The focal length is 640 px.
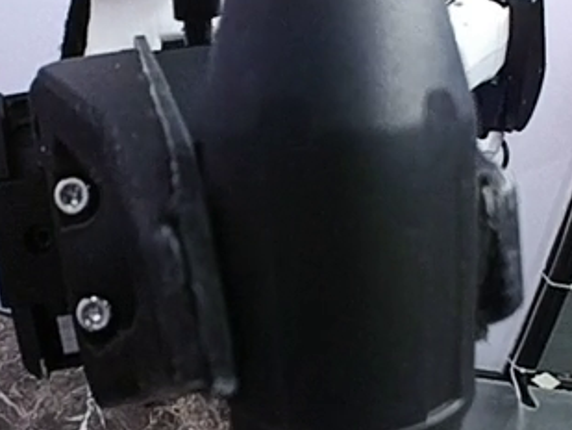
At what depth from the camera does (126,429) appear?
557 mm

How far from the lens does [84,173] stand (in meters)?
0.10

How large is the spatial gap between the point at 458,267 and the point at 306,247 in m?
0.01

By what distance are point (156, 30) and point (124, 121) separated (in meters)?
0.08

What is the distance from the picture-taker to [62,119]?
0.304 ft

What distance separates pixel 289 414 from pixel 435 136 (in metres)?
0.03

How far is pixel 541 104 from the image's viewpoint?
689 mm

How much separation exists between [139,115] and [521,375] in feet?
2.65

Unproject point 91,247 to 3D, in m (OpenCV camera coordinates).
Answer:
(-0.033, 0.005, 0.106)

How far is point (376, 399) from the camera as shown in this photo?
52mm

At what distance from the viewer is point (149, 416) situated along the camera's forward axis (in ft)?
1.92

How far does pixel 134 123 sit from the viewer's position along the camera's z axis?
0.07 m

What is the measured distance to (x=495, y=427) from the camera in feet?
2.23

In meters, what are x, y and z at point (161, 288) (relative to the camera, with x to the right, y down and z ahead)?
(-0.011, 0.006, 0.053)

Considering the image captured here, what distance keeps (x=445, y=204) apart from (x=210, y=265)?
0.81 inches

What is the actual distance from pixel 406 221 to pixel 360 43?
0.048ft

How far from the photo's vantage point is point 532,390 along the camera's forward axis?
2.555 feet

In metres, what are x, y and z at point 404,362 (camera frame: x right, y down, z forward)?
(0.010, 0.012, 0.052)
